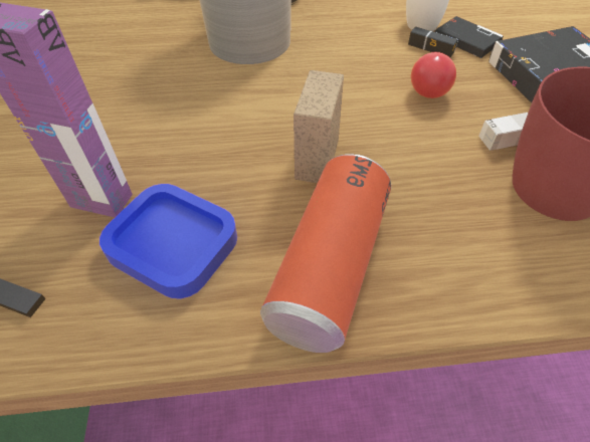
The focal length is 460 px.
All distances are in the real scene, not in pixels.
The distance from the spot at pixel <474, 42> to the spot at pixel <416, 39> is 6.3 cm.
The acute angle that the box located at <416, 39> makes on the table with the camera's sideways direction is 33°.
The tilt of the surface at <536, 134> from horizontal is 87°.
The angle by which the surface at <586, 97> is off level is 86°.
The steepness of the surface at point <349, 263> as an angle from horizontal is 40°.
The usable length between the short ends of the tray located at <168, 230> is 6.8 cm.
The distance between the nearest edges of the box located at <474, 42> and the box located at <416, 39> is 1.1 cm.
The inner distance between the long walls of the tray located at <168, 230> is 5.7 cm.
